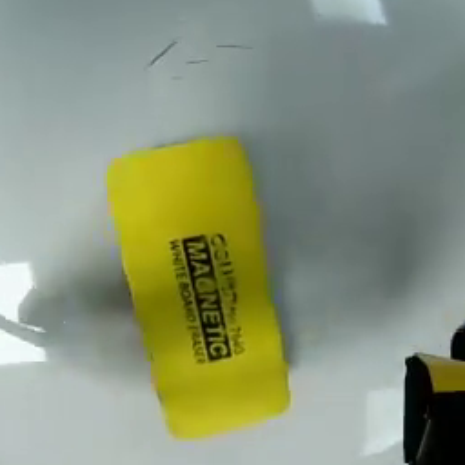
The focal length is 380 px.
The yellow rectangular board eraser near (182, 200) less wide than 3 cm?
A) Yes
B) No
B) No

